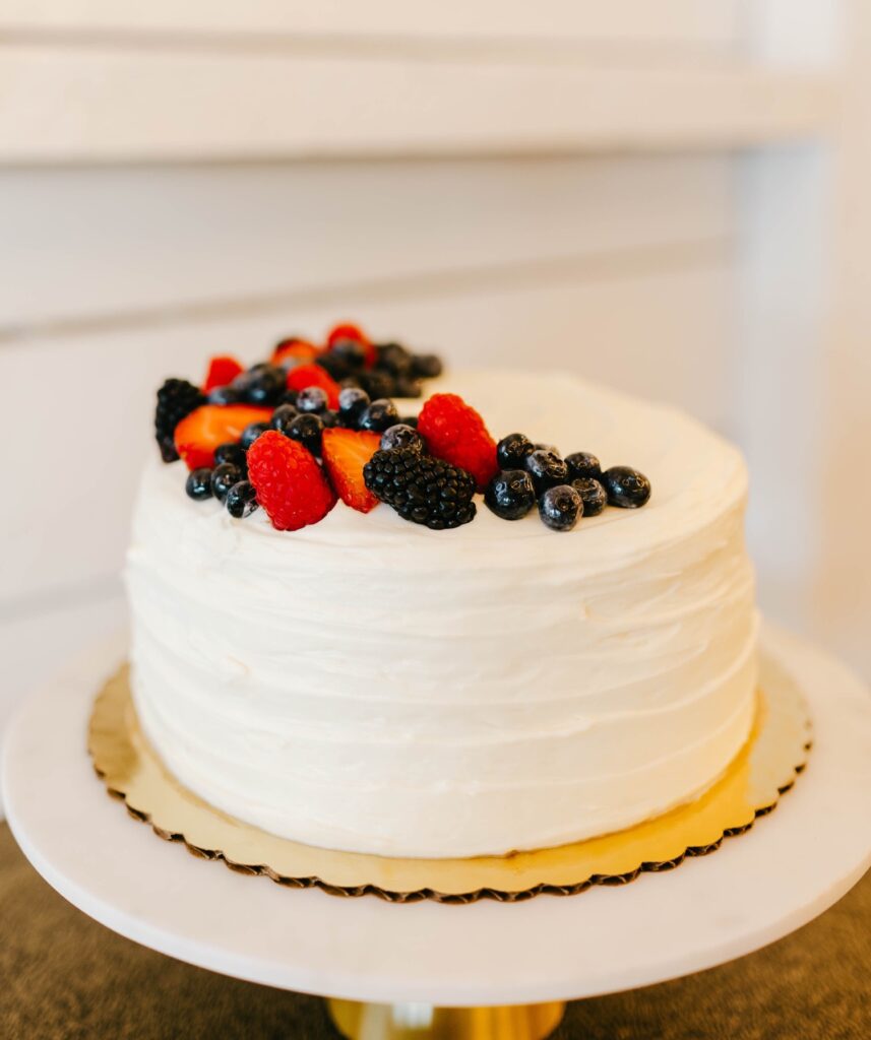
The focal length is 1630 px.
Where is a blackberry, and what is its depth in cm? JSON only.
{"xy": [422, 488], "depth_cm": 48.3}
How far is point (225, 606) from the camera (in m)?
0.500
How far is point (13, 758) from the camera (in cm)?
55.9
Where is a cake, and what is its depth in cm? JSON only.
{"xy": [454, 647], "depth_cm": 47.9}
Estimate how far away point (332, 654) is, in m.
0.486
